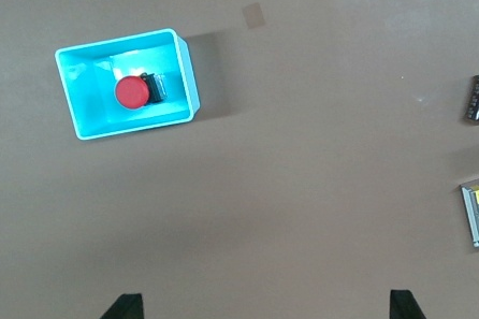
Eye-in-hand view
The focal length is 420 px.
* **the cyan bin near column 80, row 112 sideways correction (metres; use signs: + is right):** -0.251
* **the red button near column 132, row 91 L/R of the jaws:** left
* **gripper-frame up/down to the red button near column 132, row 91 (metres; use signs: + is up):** 0.095
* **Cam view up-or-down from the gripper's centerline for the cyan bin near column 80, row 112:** up
